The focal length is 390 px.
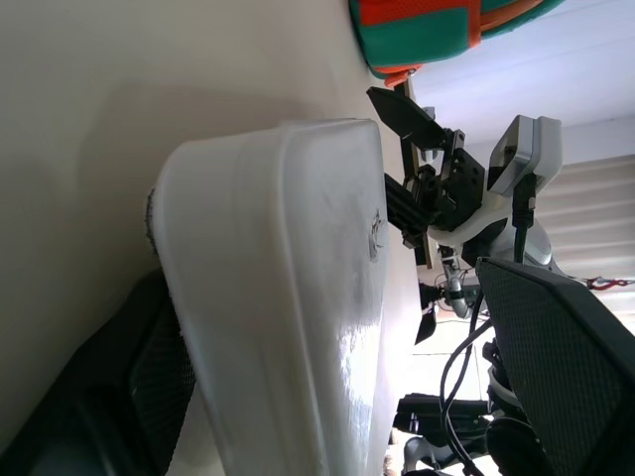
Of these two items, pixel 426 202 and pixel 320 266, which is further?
pixel 426 202

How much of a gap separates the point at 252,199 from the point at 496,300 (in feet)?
0.22

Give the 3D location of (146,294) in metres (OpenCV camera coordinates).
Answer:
(-0.032, 0.010, 0.073)

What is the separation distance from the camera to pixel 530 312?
7.5 cm

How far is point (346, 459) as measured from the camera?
7.2cm

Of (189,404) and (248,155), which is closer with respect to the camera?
(248,155)

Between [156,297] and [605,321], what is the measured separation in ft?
0.25

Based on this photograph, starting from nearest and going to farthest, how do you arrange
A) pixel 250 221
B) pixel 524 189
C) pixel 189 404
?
1. pixel 250 221
2. pixel 189 404
3. pixel 524 189

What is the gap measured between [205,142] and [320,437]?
5.5cm

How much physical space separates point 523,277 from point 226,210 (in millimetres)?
60

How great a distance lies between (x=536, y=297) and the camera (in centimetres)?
7.3

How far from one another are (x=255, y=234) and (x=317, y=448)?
0.04 m

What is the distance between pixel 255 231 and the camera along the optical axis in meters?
0.06

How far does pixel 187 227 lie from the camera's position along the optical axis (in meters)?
0.06

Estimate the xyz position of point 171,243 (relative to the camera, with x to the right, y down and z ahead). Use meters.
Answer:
(-0.023, 0.001, 0.062)

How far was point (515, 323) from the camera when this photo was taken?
0.270ft

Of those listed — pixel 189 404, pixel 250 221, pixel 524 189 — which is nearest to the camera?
pixel 250 221

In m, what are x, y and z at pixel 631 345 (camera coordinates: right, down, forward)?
(0.047, 0.016, 0.057)

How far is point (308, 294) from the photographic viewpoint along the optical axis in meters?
0.06

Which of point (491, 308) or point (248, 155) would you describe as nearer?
point (248, 155)

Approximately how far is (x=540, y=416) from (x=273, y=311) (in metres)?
0.06

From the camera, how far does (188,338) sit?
0.221ft

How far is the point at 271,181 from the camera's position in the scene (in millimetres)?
61
